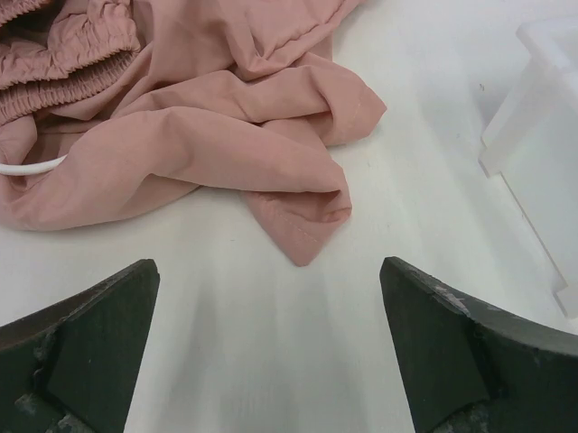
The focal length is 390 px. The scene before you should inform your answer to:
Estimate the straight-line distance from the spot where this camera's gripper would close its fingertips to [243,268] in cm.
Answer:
6.9

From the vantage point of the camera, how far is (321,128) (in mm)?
231

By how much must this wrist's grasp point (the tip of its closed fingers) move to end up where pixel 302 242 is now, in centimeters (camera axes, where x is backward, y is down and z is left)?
(-6.5, -0.5, -1.5)

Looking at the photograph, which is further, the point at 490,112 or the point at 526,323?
the point at 490,112

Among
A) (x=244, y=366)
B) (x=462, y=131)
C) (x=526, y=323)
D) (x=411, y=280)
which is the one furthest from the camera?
(x=462, y=131)

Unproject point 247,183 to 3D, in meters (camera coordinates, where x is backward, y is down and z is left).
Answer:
(-0.205, -0.017, 0.022)

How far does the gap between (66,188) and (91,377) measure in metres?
0.130

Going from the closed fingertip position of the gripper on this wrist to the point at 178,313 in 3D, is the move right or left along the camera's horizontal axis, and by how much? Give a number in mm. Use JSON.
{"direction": "left", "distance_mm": 51}

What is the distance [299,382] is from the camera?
7.33 inches

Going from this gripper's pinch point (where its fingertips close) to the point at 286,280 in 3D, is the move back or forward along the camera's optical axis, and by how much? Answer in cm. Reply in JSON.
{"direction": "forward", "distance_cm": 6.3}

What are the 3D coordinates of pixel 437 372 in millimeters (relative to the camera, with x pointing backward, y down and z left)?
(-101, 40, -38)

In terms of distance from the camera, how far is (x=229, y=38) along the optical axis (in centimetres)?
22.2

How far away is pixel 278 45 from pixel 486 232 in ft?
0.557

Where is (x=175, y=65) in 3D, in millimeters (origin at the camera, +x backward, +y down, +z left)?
(-226, -89, 67)

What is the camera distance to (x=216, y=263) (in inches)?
8.52

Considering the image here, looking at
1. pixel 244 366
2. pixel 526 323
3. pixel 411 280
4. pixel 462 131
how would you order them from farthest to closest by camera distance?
pixel 462 131 > pixel 244 366 > pixel 411 280 > pixel 526 323

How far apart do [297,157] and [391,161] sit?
7.9 cm

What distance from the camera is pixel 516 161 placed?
0.749 ft

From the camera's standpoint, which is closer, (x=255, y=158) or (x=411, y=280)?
(x=411, y=280)

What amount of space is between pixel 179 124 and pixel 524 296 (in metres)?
0.198

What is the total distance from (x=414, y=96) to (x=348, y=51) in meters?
0.066

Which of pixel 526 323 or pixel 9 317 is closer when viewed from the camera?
pixel 526 323

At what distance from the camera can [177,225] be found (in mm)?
228

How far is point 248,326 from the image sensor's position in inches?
7.85

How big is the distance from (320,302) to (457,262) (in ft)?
0.260

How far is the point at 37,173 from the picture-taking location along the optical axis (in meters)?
0.204

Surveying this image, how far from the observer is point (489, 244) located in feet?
0.729
